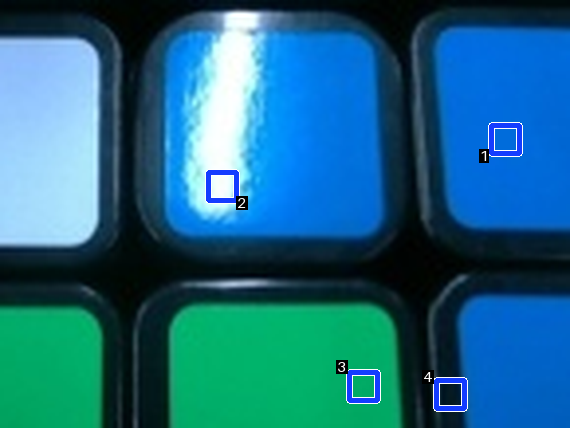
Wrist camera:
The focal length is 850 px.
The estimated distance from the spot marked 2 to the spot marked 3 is 19 millimetres.
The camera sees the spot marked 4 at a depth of 68 millimetres.
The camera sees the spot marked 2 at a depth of 69 millimetres.
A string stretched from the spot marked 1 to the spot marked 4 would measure 21 millimetres.
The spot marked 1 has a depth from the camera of 73 millimetres.
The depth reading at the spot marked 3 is 68 millimetres.
